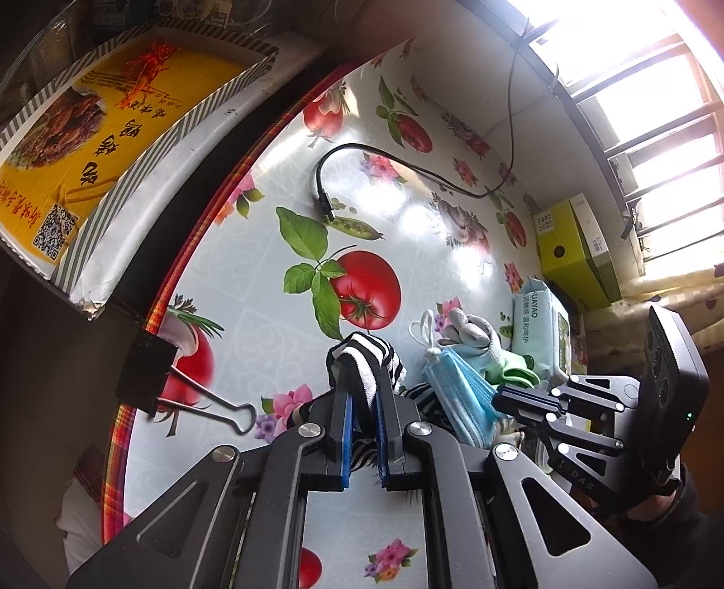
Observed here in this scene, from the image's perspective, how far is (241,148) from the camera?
0.223m

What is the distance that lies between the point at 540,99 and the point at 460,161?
20.7 centimetres

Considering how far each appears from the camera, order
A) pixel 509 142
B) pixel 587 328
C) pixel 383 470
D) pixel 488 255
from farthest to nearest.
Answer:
1. pixel 587 328
2. pixel 509 142
3. pixel 488 255
4. pixel 383 470

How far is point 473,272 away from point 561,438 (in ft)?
0.727

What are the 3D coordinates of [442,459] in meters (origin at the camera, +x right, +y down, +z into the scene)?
(0.022, 0.041, 0.064)

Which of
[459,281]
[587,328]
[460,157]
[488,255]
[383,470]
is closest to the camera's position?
[383,470]

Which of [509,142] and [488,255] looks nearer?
[488,255]

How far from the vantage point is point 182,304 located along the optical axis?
0.156 metres

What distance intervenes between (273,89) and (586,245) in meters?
0.547

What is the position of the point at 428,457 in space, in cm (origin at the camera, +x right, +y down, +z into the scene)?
(1.9, 4.2, 6.7)

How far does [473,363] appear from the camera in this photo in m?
0.216

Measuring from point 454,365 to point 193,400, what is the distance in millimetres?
181

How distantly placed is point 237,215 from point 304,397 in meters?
0.139

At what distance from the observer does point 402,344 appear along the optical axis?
23.8cm

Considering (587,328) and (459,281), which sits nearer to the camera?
(459,281)

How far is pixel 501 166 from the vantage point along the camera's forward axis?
1.503 ft

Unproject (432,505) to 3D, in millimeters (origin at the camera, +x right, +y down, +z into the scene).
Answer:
(17, 47, 51)

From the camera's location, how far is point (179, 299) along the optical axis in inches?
6.08

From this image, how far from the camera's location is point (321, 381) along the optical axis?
0.640 feet

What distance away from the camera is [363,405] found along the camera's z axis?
101 millimetres

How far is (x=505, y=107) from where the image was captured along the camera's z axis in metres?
0.348

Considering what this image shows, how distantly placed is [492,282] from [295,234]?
0.258 metres
